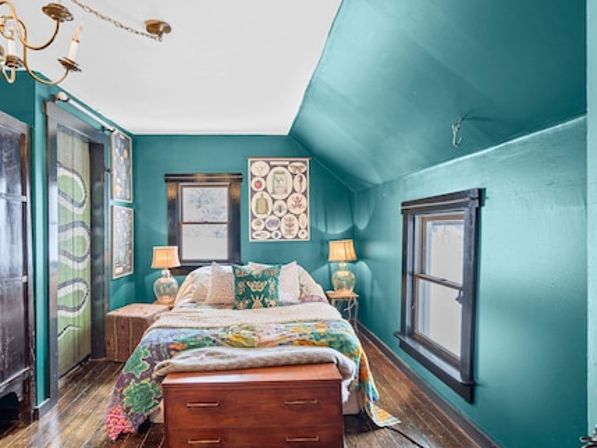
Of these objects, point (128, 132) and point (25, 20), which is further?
point (128, 132)

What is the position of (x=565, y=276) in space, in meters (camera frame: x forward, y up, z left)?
(1.93, -0.23, -1.17)

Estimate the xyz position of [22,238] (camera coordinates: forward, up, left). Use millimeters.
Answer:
(2663, -100, 1908)

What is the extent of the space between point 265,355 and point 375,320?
2366 millimetres

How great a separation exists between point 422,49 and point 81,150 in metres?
3.29

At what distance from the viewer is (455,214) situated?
10.5 ft

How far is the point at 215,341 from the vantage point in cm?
279

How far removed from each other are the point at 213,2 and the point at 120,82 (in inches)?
57.3

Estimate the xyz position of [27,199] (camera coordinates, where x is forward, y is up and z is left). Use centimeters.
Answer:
(269, 17, 189)

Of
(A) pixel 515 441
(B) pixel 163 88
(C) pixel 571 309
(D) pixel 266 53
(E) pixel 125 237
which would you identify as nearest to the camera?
(C) pixel 571 309

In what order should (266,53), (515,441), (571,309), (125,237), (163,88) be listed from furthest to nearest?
(125,237)
(163,88)
(266,53)
(515,441)
(571,309)

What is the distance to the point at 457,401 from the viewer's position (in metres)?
2.83

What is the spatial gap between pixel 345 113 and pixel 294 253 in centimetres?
225

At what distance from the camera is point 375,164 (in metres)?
4.05

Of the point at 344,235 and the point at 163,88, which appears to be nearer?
the point at 163,88

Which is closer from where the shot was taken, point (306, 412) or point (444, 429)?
point (306, 412)

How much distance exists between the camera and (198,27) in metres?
2.32

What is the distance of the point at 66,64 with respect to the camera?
1532 millimetres

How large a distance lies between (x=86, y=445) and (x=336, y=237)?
143 inches

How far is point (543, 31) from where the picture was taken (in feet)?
5.28

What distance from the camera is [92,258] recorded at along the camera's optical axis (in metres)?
4.04

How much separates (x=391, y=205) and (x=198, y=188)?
237cm

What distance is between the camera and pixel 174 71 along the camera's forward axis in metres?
2.97
